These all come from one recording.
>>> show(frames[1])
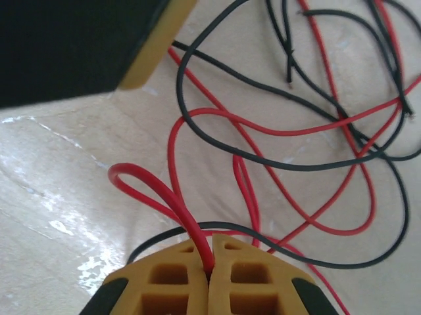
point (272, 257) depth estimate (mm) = 75
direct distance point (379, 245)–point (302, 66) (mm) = 153
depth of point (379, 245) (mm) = 202
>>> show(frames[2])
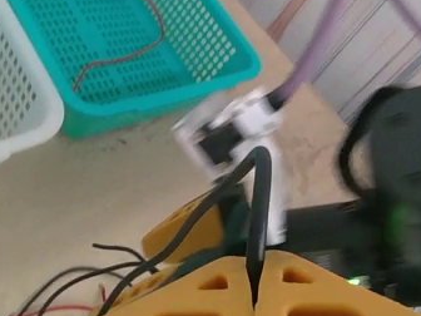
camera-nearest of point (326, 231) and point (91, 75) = point (326, 231)
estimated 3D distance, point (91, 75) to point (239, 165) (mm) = 416
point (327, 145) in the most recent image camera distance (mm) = 738
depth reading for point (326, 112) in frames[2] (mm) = 783
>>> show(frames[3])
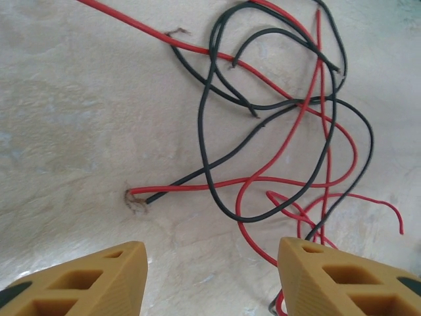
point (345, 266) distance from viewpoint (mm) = 71
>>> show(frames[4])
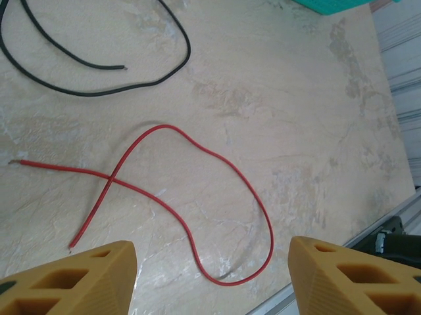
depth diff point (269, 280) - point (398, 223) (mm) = -203
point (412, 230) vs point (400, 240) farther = point (412, 230)
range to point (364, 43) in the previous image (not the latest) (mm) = 269
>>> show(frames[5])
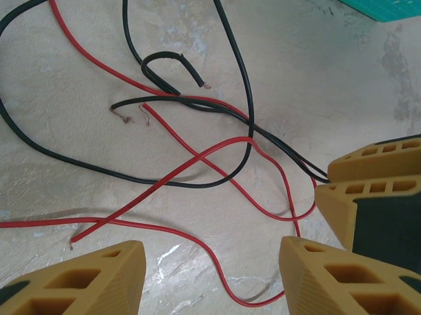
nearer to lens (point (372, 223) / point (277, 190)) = point (372, 223)
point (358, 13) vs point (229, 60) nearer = point (229, 60)
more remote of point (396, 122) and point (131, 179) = point (396, 122)
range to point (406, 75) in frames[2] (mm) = 754
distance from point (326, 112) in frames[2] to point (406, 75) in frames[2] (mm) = 141
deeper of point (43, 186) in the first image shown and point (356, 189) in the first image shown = point (356, 189) in the first image shown
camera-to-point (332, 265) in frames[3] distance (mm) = 71
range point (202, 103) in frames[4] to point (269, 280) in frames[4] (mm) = 209
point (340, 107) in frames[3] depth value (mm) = 251
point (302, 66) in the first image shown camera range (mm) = 163
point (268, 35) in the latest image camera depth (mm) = 259
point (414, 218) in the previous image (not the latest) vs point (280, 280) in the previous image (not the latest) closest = point (280, 280) in the previous image (not the latest)
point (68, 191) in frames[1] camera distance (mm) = 133
